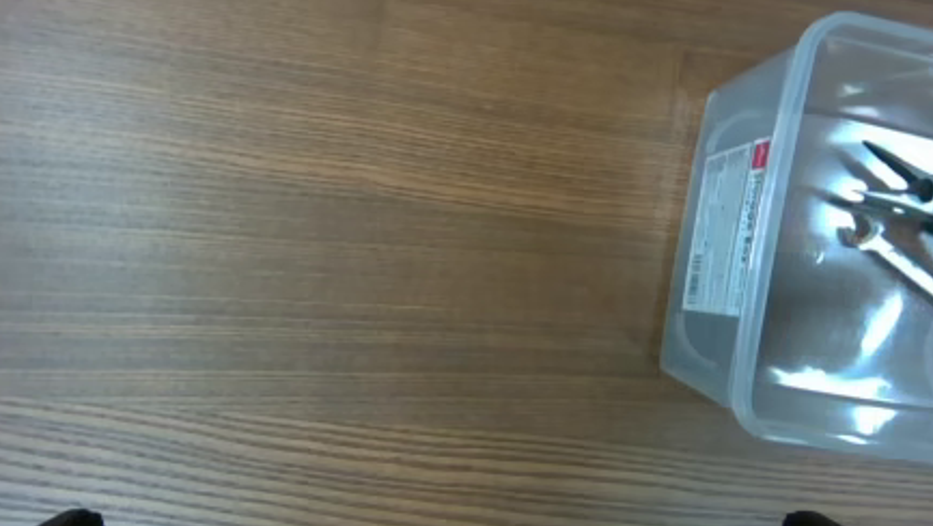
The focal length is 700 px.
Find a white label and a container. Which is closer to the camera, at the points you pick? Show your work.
White label: at (735, 167), depth ≈ 34.1 cm
Container: at (806, 339), depth ≈ 40.8 cm
Depths: 34.1 < 40.8
Closer: white label
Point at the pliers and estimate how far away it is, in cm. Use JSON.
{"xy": [931, 197], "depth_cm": 41.1}
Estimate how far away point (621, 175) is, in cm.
38.2
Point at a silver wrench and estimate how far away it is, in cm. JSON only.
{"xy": [865, 238], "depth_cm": 40.9}
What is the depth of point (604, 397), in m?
0.391
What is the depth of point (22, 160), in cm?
33.4
